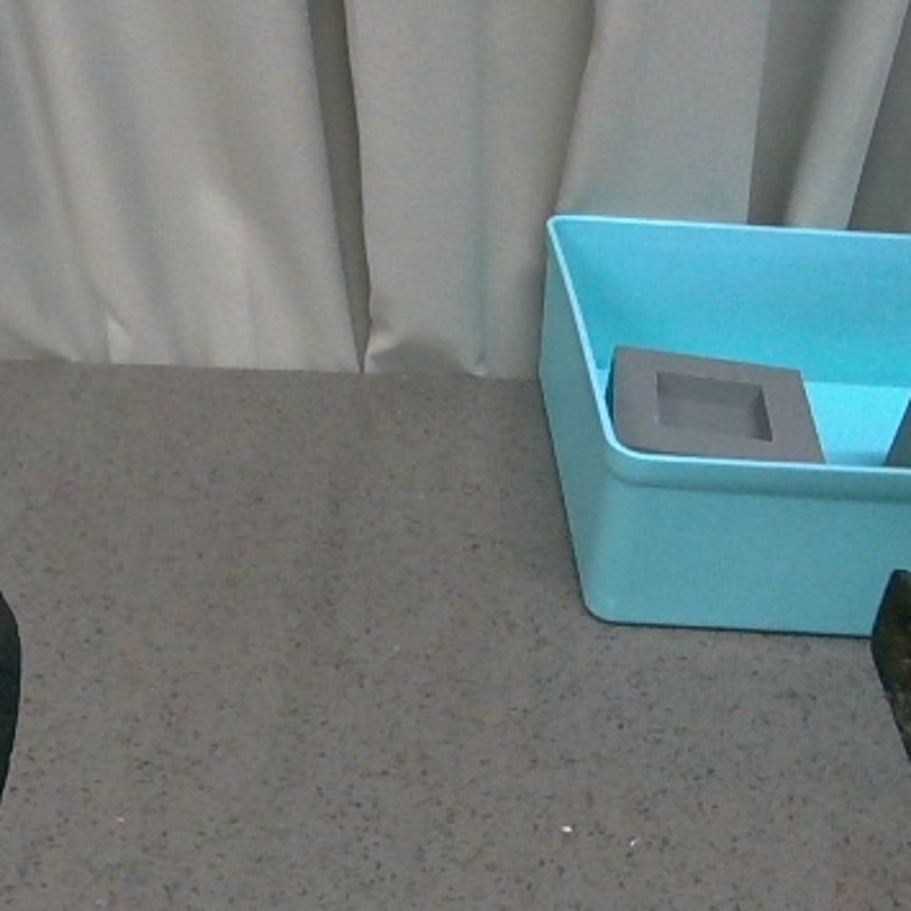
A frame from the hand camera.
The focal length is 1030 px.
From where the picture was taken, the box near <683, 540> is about 0.430 m away.
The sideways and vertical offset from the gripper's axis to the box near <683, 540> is 0.136 m right and 0.190 m down.
